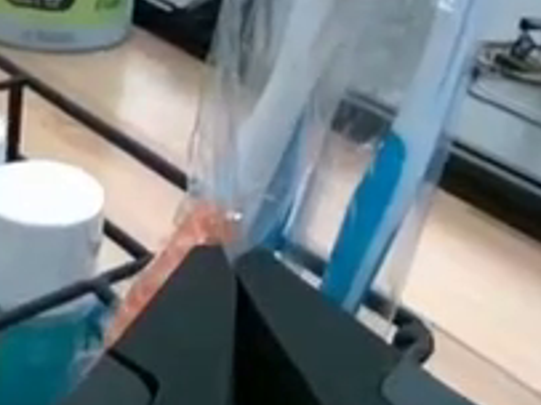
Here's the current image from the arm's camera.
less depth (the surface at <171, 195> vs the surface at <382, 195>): the surface at <382, 195>
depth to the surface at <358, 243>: 11.7 cm
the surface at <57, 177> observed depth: 15.1 cm
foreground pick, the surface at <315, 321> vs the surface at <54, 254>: the surface at <315, 321>
